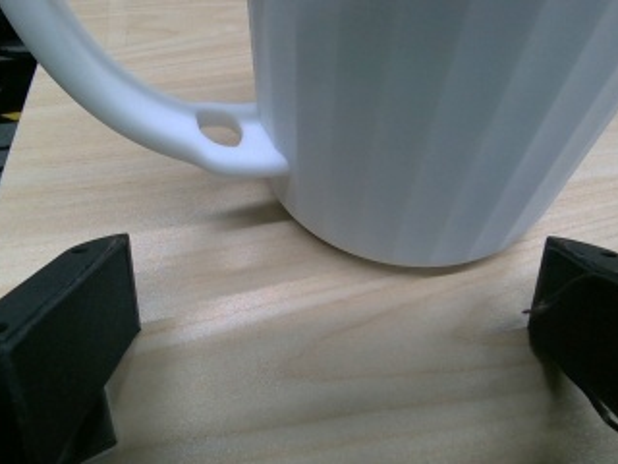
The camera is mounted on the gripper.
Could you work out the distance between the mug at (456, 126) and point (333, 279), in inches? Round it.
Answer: Just about 2 in.
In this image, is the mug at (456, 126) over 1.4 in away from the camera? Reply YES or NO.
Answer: YES.
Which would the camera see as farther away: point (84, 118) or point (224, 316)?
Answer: Point (84, 118) is farther.
